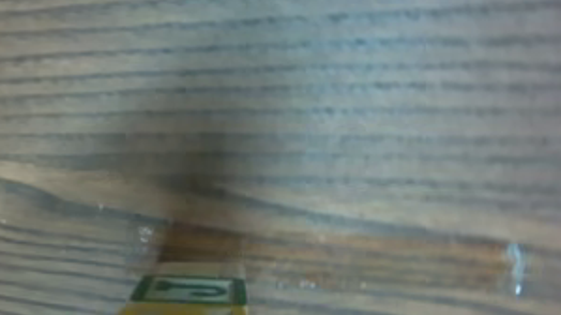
Relative to the camera, the spot at (x=496, y=158) sits at a depth of 8.3 in.
Seen from the camera, the spot at (x=265, y=209) lies at a depth of 8.0 in.
The distance from the camera to the spot at (x=340, y=207) is 8.1 in.
From where the picture was taken, the spot at (x=207, y=207) is about 8.0 in away.
